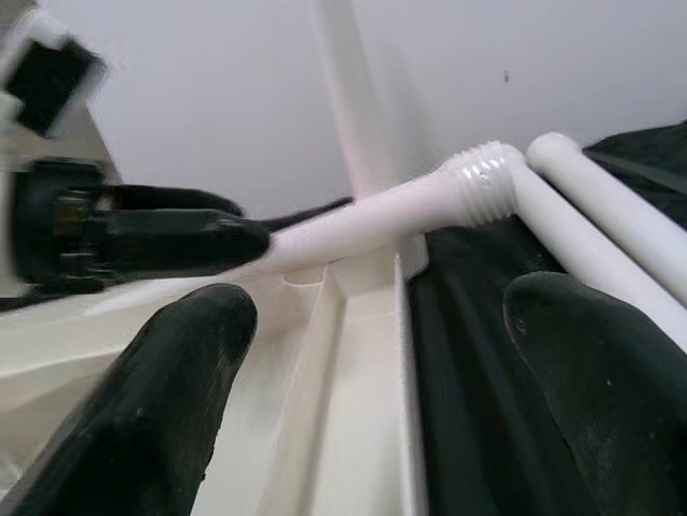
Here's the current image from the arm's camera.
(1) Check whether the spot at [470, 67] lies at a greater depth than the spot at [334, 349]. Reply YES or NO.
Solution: YES
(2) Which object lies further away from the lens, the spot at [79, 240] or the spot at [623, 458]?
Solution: The spot at [79, 240] lies farther out.
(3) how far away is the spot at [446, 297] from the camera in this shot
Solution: 299 millimeters.
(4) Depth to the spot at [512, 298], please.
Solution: Somewhere near 95 millimeters.
